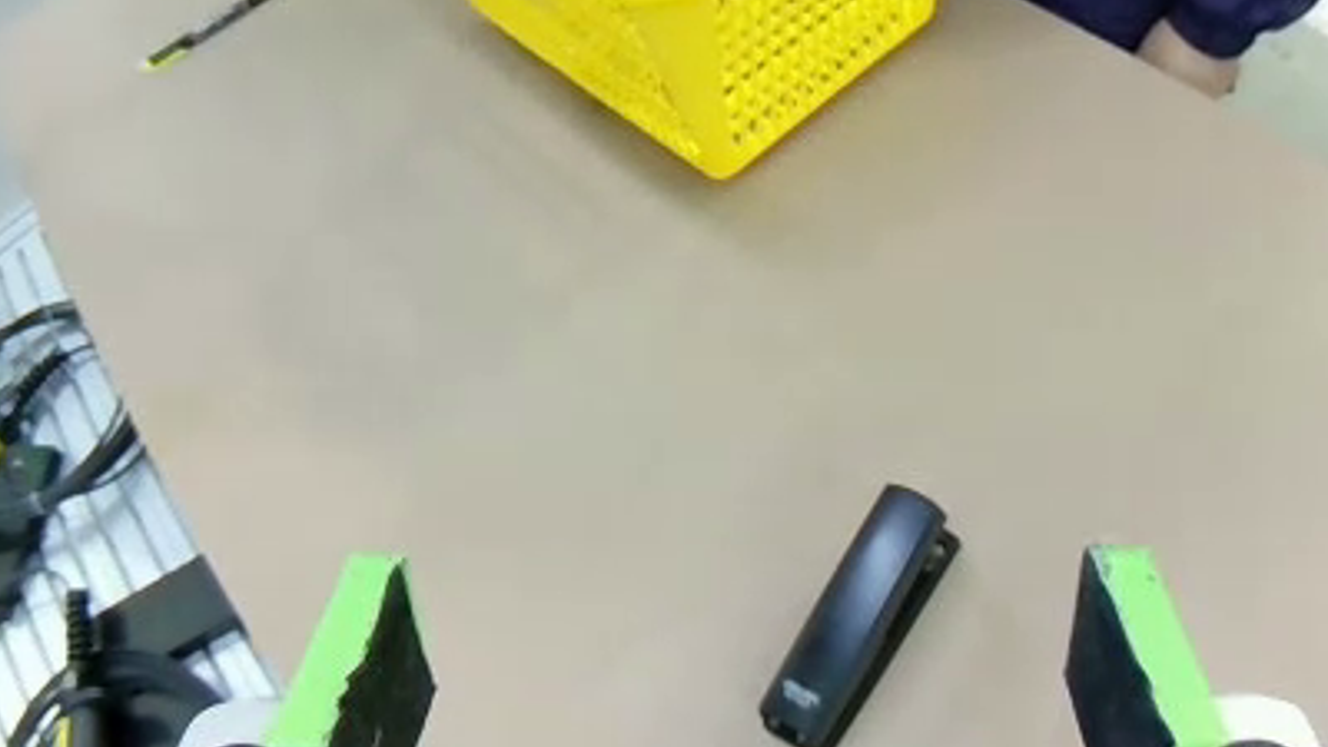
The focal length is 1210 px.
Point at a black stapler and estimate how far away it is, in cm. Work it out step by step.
Location: (864, 615)
Edge pixels: (784, 742), (932, 501)
Size in the image = √((932 − 784)² + (742 − 501)²) = 283 px
Real size ≈ 11.8 cm
Distance from the camera = focal length × real size ÷ size in the image = 1210 × 11.8 ÷ 283 = 50.5 cm
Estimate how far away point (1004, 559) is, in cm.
52.2
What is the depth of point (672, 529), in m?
0.57
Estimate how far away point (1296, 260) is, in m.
0.59
